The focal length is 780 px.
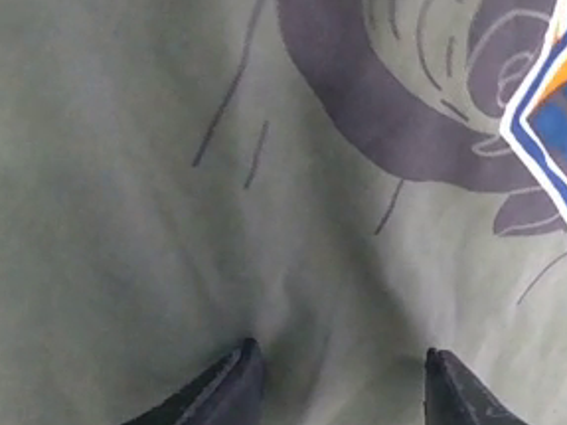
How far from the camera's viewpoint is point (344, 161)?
137 millimetres

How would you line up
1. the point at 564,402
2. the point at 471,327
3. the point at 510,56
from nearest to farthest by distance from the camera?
the point at 510,56 → the point at 471,327 → the point at 564,402

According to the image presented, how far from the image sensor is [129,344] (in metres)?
0.14

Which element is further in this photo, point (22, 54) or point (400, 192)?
point (400, 192)

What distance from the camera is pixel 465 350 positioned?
0.17m

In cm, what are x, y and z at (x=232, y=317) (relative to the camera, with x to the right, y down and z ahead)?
(-0.9, 1.9, 14.2)

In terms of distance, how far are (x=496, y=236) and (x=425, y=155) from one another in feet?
0.10

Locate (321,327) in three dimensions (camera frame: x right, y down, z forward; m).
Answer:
(0.007, 0.022, 0.148)

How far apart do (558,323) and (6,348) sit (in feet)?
0.40

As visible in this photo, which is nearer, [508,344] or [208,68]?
[208,68]

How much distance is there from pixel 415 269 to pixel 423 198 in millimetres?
15

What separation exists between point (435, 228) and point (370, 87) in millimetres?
33

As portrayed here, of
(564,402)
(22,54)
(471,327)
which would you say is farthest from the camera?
(564,402)

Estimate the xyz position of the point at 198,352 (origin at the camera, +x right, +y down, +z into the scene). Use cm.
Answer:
(-1.5, 2.6, 14.2)

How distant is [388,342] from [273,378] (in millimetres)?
24

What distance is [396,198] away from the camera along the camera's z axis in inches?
5.63

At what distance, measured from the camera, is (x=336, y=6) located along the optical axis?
125 mm

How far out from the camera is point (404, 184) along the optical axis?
0.466 feet

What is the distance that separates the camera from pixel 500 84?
0.462 feet

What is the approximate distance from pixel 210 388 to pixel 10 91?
5.1 centimetres

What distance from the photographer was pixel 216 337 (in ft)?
0.47

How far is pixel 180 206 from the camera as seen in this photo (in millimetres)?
130

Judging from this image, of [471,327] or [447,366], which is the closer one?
[447,366]
